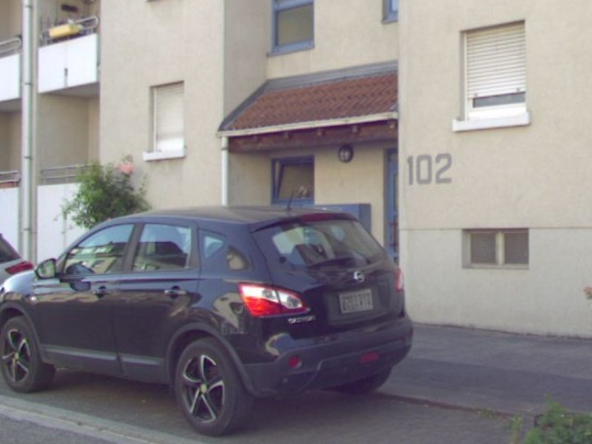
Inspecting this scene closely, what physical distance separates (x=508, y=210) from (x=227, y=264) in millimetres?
5410

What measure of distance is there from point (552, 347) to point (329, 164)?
5.61 metres

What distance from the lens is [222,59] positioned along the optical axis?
1492 cm

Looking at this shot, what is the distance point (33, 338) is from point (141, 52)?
29.8ft

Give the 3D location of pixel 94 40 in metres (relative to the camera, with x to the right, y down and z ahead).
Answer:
(-3.74, -3.31, 17.46)

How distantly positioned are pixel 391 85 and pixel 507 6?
2.41m

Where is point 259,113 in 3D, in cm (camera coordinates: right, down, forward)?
(-56, -169, 1468)

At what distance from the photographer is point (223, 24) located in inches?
587

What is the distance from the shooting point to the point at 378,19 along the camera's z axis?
1380 centimetres

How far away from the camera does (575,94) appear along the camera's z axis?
1037 cm

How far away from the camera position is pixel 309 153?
48.6 feet

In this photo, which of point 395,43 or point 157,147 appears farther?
point 157,147

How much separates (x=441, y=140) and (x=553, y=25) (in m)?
2.07

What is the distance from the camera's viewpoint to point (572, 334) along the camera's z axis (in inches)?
411

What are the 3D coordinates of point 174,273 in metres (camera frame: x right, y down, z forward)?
(-0.87, 0.37, 6.80)

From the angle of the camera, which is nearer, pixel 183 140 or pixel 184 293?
pixel 184 293

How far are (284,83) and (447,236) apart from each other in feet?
15.7

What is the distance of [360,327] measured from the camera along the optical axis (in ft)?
21.4

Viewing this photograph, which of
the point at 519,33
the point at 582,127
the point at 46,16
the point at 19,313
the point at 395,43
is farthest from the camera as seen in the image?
the point at 46,16

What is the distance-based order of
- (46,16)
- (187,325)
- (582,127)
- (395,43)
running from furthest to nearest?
(46,16), (395,43), (582,127), (187,325)

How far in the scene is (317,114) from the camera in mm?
13422

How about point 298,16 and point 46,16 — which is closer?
point 298,16

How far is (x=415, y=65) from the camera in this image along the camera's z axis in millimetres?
12079
